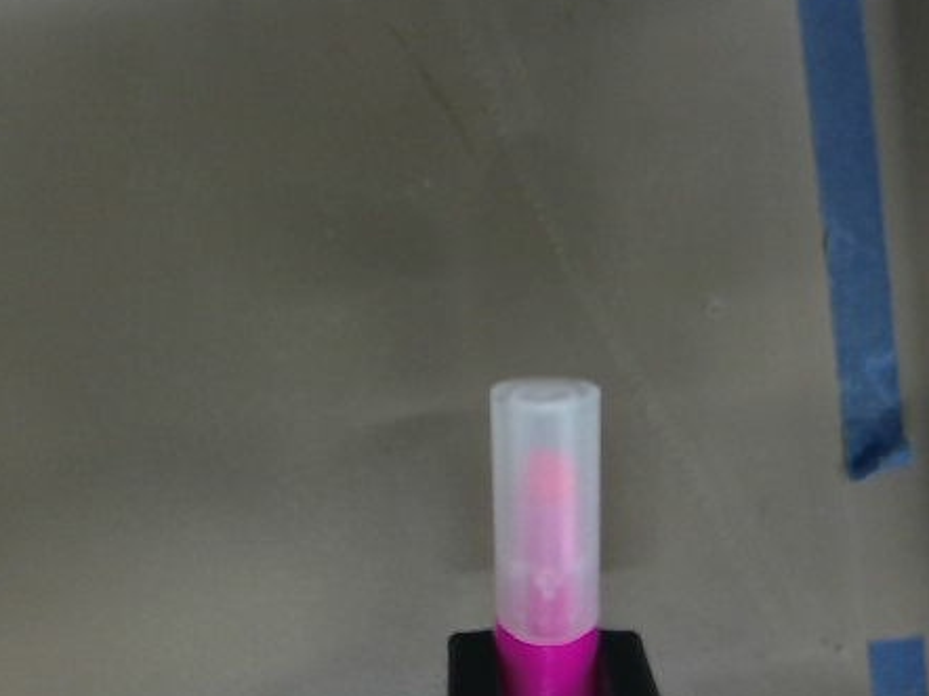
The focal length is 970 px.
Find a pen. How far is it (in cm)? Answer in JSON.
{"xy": [543, 417], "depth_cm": 14.0}
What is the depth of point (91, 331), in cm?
16.3
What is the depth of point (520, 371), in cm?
16.4
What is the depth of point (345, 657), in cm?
17.5
